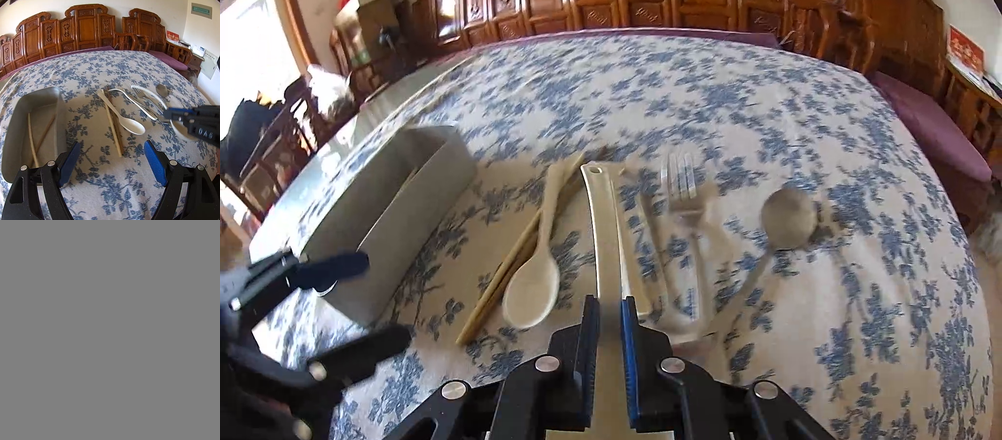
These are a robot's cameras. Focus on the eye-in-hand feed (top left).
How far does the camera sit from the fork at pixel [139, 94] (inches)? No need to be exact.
~11 in
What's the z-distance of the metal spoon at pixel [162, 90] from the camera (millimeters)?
~293 mm
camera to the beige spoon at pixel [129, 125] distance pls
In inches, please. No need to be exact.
~8 in
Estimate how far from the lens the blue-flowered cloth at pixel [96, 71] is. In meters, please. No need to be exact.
~0.38 m
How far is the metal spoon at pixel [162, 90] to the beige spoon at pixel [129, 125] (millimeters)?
~178 mm
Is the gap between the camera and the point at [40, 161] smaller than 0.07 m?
no
